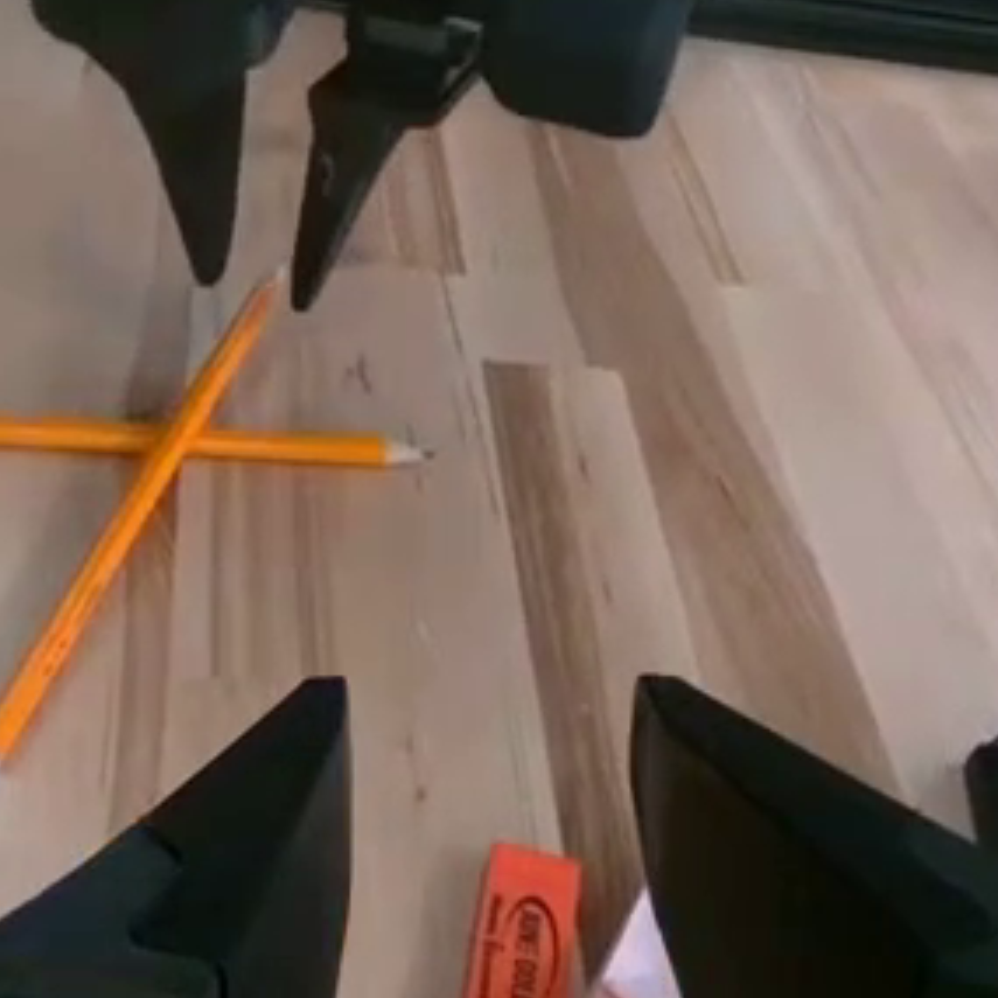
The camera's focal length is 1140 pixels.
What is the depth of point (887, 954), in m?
0.061
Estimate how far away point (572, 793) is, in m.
0.255
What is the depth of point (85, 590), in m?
0.257
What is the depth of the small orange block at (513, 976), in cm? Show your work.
Physical size ≈ 2.1 cm
Edge pixels: (468, 968), (571, 988)
Size in pixels = √((571 − 468)² + (988 − 968)²) = 105 px
Depth = focal length × physical size / size in pixels = 1140 × 2.1 / 105 = 22.8 cm
